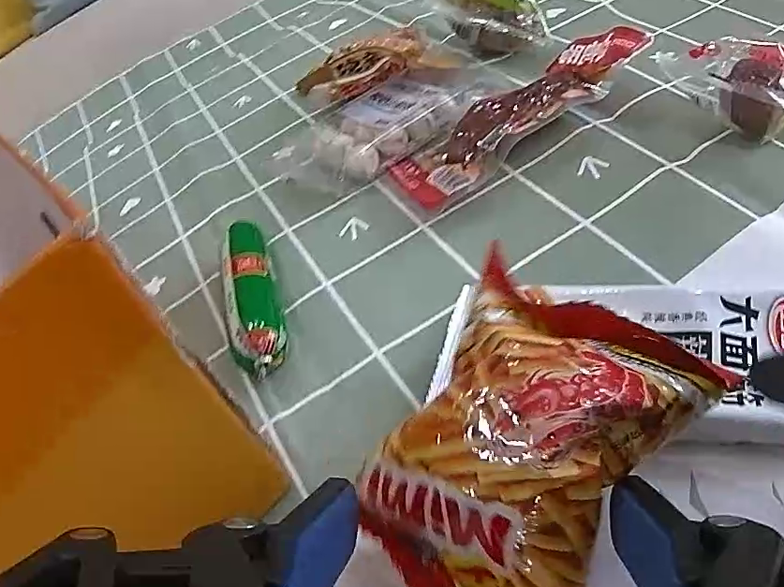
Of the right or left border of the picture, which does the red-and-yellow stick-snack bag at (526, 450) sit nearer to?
Right.
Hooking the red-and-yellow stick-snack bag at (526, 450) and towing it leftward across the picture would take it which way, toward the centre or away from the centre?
Toward the centre.
